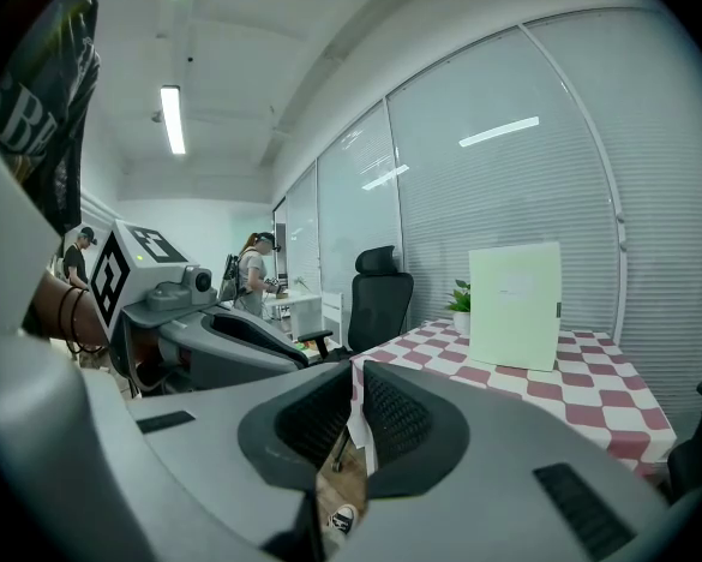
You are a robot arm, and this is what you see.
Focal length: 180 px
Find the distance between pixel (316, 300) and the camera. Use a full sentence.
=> Pixel (316, 300) appears at a camera distance of 78.7 inches.
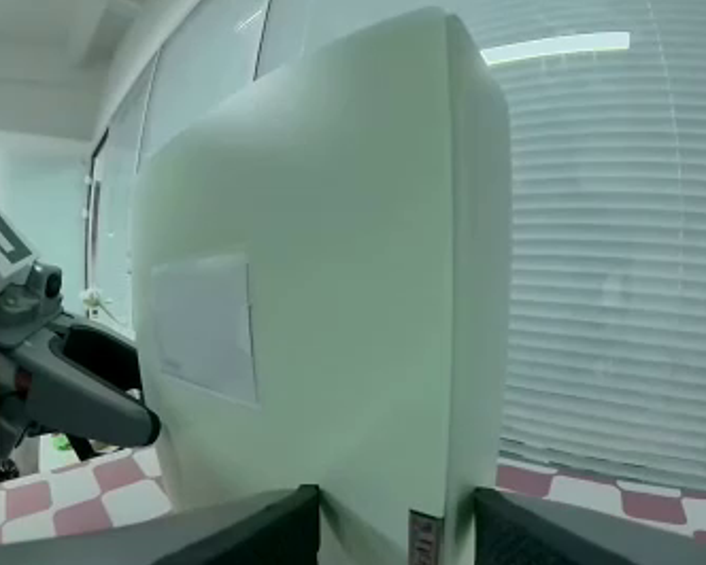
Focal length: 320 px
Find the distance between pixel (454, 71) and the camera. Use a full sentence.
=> Pixel (454, 71) appears at a camera distance of 3.6 inches.
